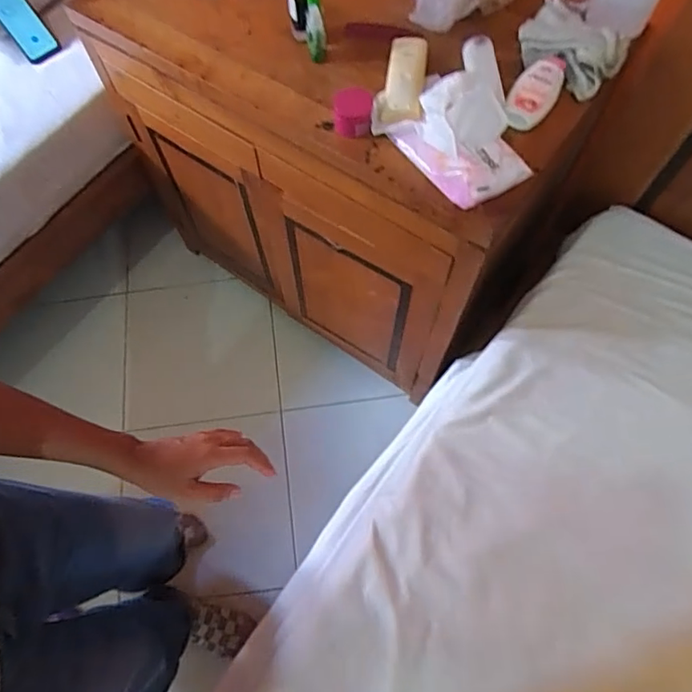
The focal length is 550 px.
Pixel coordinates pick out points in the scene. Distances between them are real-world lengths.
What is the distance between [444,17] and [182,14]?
407mm

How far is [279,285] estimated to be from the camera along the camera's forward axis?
4.270 feet

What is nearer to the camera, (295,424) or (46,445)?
(46,445)

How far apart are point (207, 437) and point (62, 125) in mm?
875

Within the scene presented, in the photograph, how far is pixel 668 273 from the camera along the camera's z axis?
0.927m

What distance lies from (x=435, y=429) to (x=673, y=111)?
0.588 meters

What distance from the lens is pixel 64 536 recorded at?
1.963 feet

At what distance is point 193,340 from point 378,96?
87.9cm

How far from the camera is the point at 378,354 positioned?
4.057ft

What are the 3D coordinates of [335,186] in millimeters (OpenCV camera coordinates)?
(-16, -235, 801)

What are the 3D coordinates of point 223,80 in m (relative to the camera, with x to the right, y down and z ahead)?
(-0.185, -0.399, 0.802)

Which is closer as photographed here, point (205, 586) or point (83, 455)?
point (83, 455)

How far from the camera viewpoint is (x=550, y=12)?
809mm

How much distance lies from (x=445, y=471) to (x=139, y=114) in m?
0.842

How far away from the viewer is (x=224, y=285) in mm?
1461

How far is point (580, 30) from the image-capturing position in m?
0.753

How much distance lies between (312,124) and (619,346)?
0.575 m

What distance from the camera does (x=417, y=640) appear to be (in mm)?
725

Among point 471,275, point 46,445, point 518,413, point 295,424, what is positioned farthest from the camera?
point 295,424

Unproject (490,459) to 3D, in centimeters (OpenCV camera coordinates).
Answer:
(20.7, 16.4, 81.7)

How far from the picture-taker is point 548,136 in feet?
2.420

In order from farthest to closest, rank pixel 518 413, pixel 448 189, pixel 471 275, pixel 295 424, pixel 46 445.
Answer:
pixel 295 424 → pixel 518 413 → pixel 471 275 → pixel 448 189 → pixel 46 445
